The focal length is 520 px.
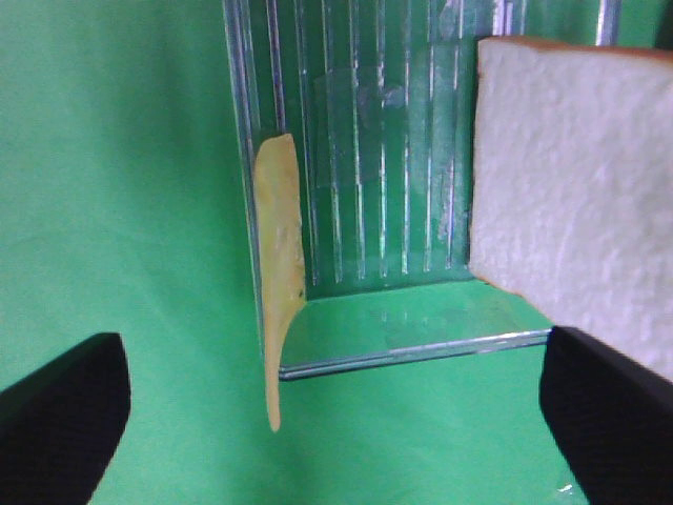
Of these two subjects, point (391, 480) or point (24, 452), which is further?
point (391, 480)

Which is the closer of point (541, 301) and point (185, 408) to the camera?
point (541, 301)

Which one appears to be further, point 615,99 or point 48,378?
point 615,99

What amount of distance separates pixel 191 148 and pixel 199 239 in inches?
1.57

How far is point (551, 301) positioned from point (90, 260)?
18.8cm

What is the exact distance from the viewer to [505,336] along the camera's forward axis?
0.220m

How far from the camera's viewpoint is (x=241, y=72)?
21.1cm

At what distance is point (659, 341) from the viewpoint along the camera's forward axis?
0.499ft

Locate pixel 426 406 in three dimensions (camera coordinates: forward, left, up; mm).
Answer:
(284, -50, -97)

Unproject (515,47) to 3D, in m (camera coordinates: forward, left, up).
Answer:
(0.198, -0.069, 0.069)

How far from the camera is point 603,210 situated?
168 millimetres

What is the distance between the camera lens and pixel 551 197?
19.0 cm

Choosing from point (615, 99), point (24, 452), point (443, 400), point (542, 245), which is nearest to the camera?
point (24, 452)

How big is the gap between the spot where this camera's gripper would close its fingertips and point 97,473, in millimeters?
53

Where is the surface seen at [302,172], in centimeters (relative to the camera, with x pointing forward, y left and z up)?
(22.8, 1.4, 2.5)

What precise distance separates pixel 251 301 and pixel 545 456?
206 mm

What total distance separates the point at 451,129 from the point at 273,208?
92 millimetres

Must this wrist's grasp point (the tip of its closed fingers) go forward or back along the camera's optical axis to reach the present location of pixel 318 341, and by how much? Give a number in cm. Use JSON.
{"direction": "forward", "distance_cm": 9.9}

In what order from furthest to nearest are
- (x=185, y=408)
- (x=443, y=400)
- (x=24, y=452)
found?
(x=443, y=400)
(x=185, y=408)
(x=24, y=452)

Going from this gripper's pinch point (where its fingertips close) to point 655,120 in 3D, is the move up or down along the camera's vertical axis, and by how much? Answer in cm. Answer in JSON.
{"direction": "up", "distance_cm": 6.2}

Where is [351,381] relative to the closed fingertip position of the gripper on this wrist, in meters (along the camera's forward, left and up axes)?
(0.149, -0.009, -0.047)

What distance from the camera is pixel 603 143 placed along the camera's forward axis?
6.47 inches

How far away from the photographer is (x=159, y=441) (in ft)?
0.851

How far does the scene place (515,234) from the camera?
213 millimetres

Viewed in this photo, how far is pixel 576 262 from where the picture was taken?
0.596 ft

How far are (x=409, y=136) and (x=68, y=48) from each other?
0.140 metres

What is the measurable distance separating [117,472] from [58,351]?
0.241ft
